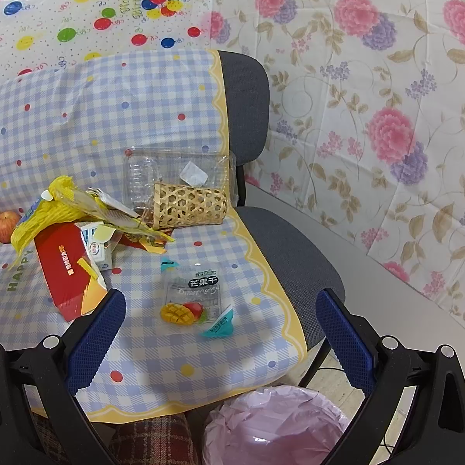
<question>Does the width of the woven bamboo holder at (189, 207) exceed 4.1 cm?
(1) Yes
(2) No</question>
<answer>(1)</answer>
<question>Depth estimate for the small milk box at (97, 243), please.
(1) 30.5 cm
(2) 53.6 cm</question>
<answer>(1)</answer>
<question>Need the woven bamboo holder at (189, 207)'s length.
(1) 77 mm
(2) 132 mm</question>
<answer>(2)</answer>
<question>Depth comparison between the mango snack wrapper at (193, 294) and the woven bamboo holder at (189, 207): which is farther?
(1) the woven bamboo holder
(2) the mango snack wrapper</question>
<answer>(1)</answer>
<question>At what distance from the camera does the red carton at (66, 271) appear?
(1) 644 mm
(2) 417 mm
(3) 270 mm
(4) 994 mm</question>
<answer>(3)</answer>
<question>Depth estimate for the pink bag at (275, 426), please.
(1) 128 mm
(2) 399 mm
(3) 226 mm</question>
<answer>(2)</answer>
